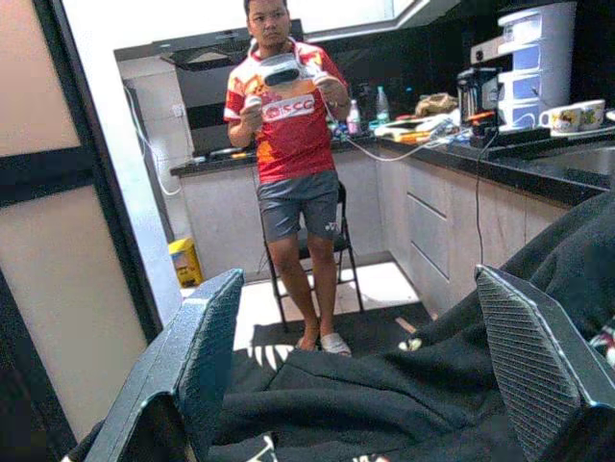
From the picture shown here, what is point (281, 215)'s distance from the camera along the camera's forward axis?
60.96 inches

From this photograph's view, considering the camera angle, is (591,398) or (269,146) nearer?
(591,398)

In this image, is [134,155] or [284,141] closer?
[134,155]

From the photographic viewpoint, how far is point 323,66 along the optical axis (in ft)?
5.019

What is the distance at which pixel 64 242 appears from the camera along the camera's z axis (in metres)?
0.864

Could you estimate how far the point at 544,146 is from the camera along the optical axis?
1031 mm

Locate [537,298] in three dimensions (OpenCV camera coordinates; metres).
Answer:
(0.051, 0.016, 0.087)

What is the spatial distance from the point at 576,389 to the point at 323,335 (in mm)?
1657

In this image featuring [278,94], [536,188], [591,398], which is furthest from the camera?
[278,94]

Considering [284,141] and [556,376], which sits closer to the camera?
[556,376]

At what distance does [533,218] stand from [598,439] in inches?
34.26

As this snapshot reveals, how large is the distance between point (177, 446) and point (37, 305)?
2.959 feet

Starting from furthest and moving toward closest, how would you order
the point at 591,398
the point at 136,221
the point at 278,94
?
the point at 278,94 → the point at 136,221 → the point at 591,398

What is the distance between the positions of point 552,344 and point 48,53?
3.565ft

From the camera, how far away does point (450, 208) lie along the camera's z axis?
131.3cm

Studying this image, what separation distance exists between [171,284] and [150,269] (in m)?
0.145

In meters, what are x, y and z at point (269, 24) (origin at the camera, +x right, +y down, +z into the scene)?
(-0.144, -0.731, 1.398)

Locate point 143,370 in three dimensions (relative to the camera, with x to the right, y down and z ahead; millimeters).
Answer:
(-31, 27, 73)

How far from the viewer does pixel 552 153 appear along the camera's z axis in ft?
3.377

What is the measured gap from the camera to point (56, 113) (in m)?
0.869

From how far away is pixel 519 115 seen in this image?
1.492 m

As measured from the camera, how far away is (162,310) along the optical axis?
113.2 cm
